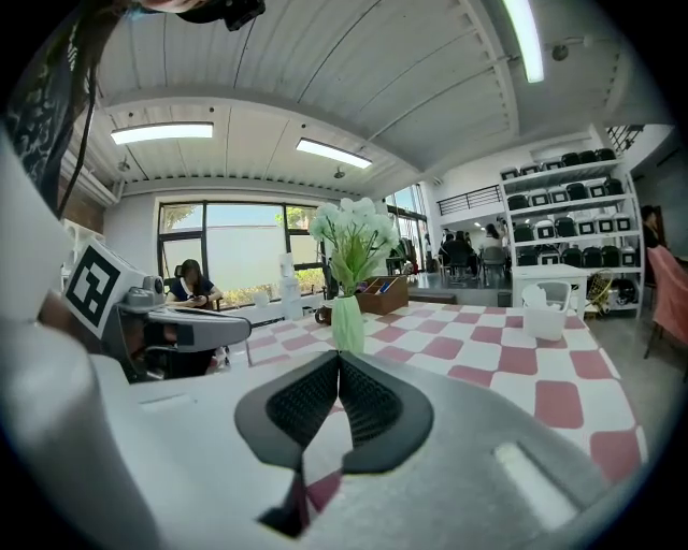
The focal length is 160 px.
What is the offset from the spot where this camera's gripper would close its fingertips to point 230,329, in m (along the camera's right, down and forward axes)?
(-0.105, 0.007, 0.036)

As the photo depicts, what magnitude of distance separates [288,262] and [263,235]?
3.050ft

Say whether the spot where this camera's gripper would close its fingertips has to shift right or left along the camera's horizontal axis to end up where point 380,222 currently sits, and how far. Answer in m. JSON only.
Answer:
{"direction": "right", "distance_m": 0.073}

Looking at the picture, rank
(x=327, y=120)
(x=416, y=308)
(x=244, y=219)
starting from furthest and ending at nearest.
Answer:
(x=244, y=219) → (x=327, y=120) → (x=416, y=308)

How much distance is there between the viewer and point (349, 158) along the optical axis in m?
2.06

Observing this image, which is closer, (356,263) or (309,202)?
(356,263)

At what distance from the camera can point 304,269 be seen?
150.29 inches

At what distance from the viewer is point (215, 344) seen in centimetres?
12.7

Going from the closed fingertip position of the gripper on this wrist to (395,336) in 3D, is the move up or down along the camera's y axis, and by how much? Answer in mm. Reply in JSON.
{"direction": "down", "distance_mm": 102}

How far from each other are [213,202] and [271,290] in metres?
2.20

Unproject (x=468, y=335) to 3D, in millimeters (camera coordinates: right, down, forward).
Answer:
(275, 139, 281)

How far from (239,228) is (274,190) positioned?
105.8 cm

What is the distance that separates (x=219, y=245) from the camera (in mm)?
2738

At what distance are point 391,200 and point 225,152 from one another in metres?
5.08

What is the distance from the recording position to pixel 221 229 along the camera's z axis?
2757mm

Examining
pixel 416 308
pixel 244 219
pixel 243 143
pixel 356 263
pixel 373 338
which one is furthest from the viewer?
pixel 244 219

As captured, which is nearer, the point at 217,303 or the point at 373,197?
the point at 217,303

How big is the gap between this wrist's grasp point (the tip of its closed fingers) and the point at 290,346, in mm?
307

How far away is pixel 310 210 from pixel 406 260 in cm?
337.6

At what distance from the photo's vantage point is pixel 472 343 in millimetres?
250

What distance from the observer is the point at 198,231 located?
2466mm

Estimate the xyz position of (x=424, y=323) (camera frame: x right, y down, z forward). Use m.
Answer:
(0.226, 0.142, 0.395)

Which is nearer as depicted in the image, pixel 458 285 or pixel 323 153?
pixel 323 153

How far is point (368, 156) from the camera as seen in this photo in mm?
2549

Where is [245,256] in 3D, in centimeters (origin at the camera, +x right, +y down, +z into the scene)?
(-192.1, -30.3, 304.0)

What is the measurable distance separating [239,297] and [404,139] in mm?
4163

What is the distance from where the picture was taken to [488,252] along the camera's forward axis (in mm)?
2425
